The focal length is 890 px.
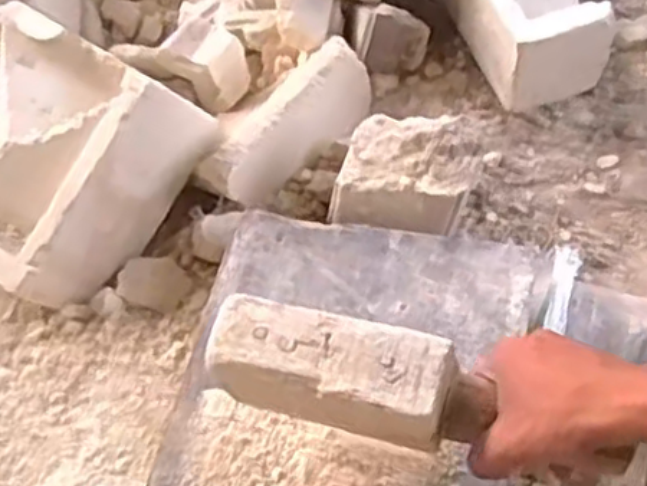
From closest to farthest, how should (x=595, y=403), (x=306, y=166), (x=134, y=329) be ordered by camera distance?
(x=595, y=403), (x=134, y=329), (x=306, y=166)

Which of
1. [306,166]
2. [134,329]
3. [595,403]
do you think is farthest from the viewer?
[306,166]

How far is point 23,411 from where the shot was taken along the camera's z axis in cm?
70.3

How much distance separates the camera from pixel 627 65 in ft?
2.729

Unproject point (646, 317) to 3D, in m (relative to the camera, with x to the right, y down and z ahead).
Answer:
(0.265, 0.061, 0.706)

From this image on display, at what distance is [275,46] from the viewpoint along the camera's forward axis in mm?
862

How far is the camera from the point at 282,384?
0.515m

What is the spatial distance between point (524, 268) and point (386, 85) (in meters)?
0.276

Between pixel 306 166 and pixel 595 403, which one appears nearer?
pixel 595 403

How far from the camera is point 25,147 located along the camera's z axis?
29.79 inches

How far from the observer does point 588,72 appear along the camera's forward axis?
808 mm

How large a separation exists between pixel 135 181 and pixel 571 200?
370mm

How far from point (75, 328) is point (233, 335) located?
0.269 meters

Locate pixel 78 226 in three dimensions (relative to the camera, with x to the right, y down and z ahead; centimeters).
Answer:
(-18.6, -1.2, 71.8)

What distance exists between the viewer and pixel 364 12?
33.00 inches

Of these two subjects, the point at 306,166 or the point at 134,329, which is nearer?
the point at 134,329

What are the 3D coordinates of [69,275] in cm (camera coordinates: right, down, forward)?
(-19.6, 2.6, 73.2)

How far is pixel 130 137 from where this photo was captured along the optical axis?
0.714m

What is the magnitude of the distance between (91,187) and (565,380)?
0.409m

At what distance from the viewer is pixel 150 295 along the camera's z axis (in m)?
0.750

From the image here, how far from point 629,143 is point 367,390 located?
0.436 metres

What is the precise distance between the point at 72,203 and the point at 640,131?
49.6 centimetres
